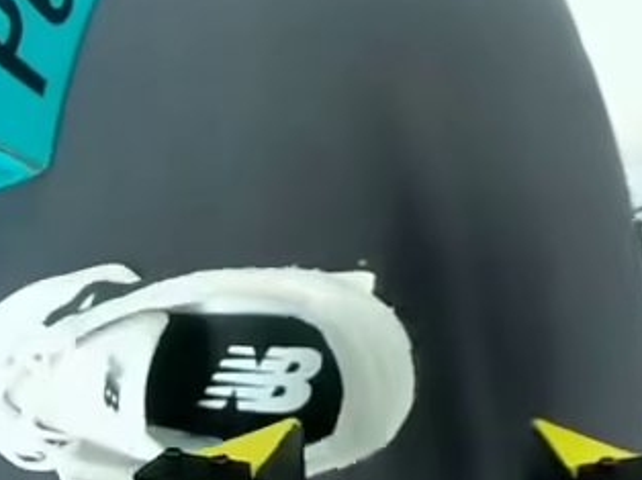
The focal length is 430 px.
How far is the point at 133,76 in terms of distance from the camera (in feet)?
0.926

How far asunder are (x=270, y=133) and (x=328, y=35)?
0.080 m

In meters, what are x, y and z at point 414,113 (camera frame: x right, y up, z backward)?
(0.054, 0.077, -0.249)

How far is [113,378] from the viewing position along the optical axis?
142 mm

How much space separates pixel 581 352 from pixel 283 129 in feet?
0.725

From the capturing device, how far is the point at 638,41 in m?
1.036

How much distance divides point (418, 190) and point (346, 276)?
0.207 ft

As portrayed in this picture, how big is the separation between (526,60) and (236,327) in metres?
0.243

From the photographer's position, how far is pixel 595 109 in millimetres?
237

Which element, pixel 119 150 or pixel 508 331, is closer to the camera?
pixel 508 331

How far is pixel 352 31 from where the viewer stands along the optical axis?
266 millimetres

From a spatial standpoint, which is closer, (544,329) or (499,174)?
(544,329)

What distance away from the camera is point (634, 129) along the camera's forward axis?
957 millimetres

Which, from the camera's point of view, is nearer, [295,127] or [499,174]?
[499,174]

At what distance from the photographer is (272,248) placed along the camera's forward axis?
243mm

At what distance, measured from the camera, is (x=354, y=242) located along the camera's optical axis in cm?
23.7

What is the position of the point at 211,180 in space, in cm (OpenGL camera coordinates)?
(-6.7, 3.6, -25.6)

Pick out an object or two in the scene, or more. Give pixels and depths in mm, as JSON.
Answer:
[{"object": "black insole", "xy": [242, 380], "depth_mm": 188}]
